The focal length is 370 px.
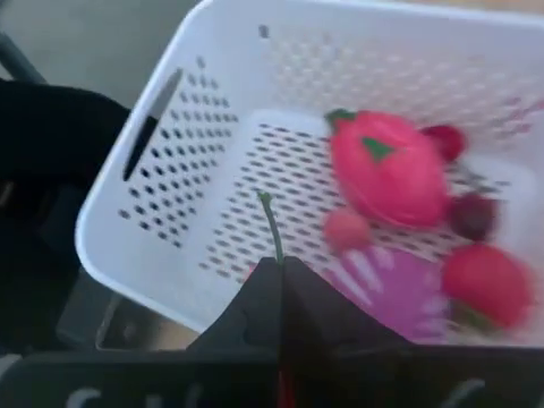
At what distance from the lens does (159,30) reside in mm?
1430

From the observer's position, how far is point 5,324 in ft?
1.594

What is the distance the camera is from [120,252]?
6.39 inches

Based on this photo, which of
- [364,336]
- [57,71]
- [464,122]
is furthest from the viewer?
[57,71]

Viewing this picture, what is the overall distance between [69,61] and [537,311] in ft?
5.688

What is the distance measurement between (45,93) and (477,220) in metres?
0.675

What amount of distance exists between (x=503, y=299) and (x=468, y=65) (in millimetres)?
104

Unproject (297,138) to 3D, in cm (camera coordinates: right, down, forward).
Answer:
(1.6, -4.2, 23.8)

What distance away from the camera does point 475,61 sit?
0.167 meters

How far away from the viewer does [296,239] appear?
215 mm

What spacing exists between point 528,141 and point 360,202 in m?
0.092

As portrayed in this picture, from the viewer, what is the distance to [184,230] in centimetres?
21.3

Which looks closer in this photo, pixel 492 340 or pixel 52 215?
pixel 492 340

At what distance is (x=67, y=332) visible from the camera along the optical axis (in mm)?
164

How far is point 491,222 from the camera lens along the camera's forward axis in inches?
7.08

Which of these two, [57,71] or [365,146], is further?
[57,71]

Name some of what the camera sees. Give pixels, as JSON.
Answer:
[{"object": "thin green stem", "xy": [273, 227]}]

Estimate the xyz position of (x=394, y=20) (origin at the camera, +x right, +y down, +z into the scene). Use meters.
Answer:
(0.053, -0.080, 0.163)
